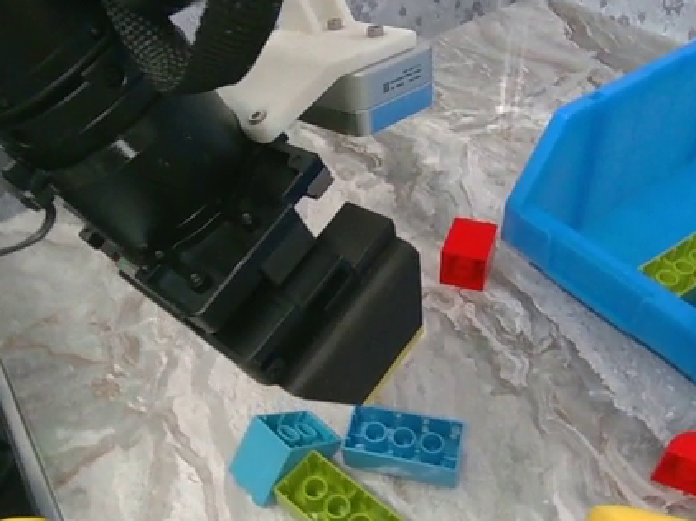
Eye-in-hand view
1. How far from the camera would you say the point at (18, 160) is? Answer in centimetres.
Somewhere near 16.7 centimetres.
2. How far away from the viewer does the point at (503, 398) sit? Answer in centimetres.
Roughly 39.5 centimetres from the viewpoint.
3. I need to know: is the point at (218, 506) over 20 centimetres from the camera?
Yes.
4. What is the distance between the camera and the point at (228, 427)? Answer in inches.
Around 15.4 inches.
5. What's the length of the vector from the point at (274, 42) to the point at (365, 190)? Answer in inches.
The distance is about 12.9 inches.
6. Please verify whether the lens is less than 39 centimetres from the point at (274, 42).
Yes.
